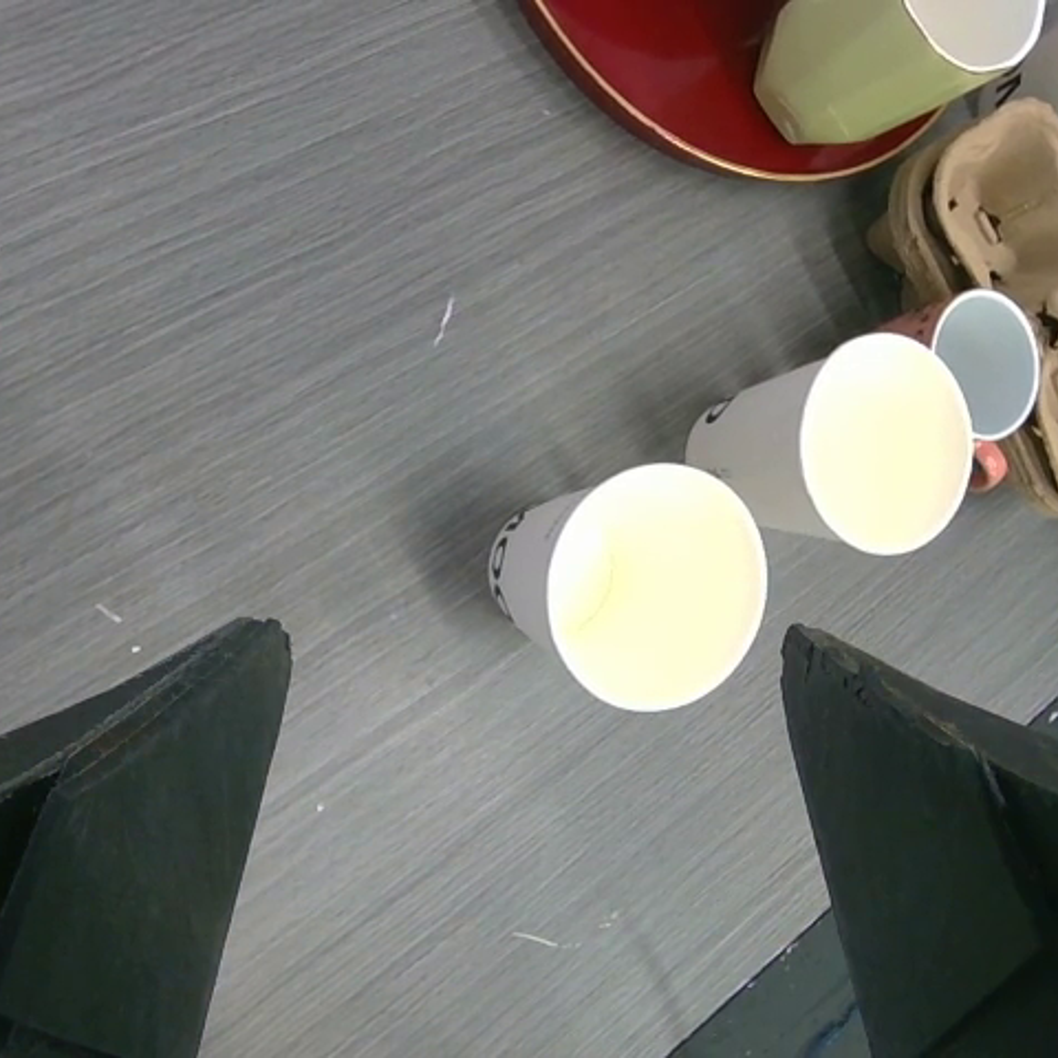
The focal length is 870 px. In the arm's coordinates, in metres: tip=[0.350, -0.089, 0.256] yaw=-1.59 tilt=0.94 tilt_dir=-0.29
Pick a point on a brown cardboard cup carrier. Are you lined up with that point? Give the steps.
Brown cardboard cup carrier: at (997, 208)
Where the gripper would land, going straight down: (344, 586)
Offset right in the image: about 0.340 m
Offset up in the image: about 0.202 m
Image right, in the arm's axes = (cos(yaw), sin(yaw)) = (cos(-1.59), sin(-1.59)) = (-0.019, -1.000)
Image up, in the arm's axes = (-sin(yaw), cos(yaw)) = (1.000, -0.019)
Move = offset right * image right + offset up * image up = 0.340 * (-0.019, -1.000) + 0.202 * (1.000, -0.019) = (0.196, -0.344) m
Goal = tip + move = (0.350, -0.089) + (0.196, -0.344) = (0.546, -0.433) m
Length of the move = sqrt(0.196^2 + (-0.344)^2) = 0.396 m
Lined up (within 0.02 m)? 0.396 >= 0.02, so no
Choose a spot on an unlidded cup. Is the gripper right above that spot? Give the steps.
Unlidded cup: at (845, 450)
Where the gripper would land, going straight down: (344, 586)
Offset right in the image: about 0.205 m
Offset up in the image: about 0.060 m
Image right, in the arm's axes = (cos(yaw), sin(yaw)) = (cos(-1.59), sin(-1.59)) = (-0.019, -1.000)
Image up, in the arm's axes = (-sin(yaw), cos(yaw)) = (1.000, -0.019)
Move = offset right * image right + offset up * image up = 0.205 * (-0.019, -1.000) + 0.060 * (1.000, -0.019) = (0.056, -0.206) m
Goal = tip + move = (0.350, -0.089) + (0.056, -0.206) = (0.406, -0.295) m
Length of the move = sqrt(0.056^2 + (-0.206)^2) = 0.213 m
Lined up (within 0.02 m)? 0.213 >= 0.02, so no
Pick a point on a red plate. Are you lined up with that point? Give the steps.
Red plate: at (664, 65)
Where the gripper would land, going straight down: (344, 586)
Offset right in the image: about 0.151 m
Offset up in the image: about 0.254 m
Image right, in the arm's axes = (cos(yaw), sin(yaw)) = (cos(-1.59), sin(-1.59)) = (-0.019, -1.000)
Image up, in the arm's axes = (-sin(yaw), cos(yaw)) = (1.000, -0.019)
Move = offset right * image right + offset up * image up = 0.151 * (-0.019, -1.000) + 0.254 * (1.000, -0.019) = (0.251, -0.156) m
Goal = tip + move = (0.350, -0.089) + (0.251, -0.156) = (0.601, -0.245) m
Length of the move = sqrt(0.251^2 + (-0.156)^2) = 0.296 m
Lined up (within 0.02 m)? 0.296 >= 0.02, so no
